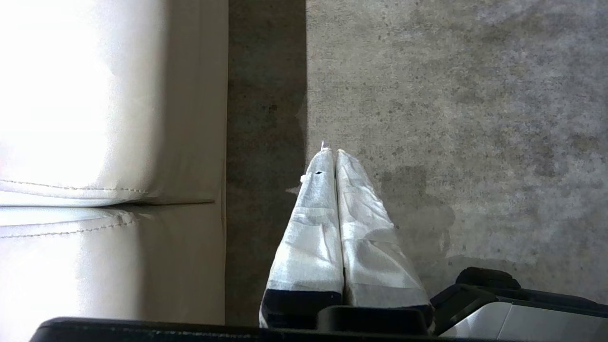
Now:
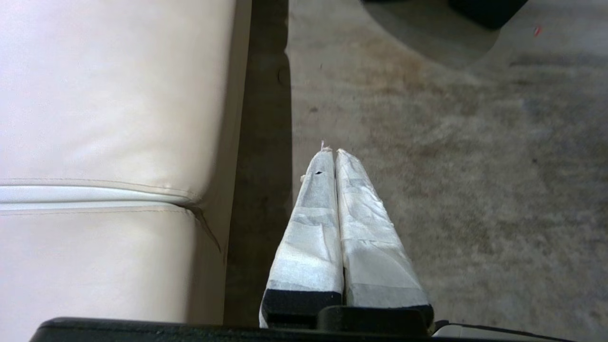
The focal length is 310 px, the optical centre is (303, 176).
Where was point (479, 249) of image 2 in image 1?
[536, 170]
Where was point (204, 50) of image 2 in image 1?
out of view
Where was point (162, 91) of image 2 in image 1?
out of view
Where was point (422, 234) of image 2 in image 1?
[467, 152]
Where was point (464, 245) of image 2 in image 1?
[519, 166]
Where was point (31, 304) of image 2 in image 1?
out of view
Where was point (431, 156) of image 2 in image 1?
[498, 42]
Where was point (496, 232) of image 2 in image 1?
[565, 149]
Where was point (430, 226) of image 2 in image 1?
[479, 142]
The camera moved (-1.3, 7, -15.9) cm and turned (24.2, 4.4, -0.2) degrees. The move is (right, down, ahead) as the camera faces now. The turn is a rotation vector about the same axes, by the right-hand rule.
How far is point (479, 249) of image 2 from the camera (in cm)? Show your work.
Same point in image 1: (536, 170)
Lens distortion: small
With the camera's turn undone = (536, 170) rotated by (-24.2, -4.4, 0.2) degrees = (518, 305)
Disparity in y = 305 - 249 = 56 px
Pixels from centre = 305 - 176 = 129 px
Depth = (focal length * move down - pixels from centre * move ahead) / disparity = (310 * 7 - 129 * (-15.9)) / 56 = (2170 - (-2051.1)) / 56 = 4221.1 / 56 = 75.4 cm
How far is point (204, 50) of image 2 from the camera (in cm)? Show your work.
Same point in image 1: out of view, so can't triangulate
Depth: about 41.7 cm
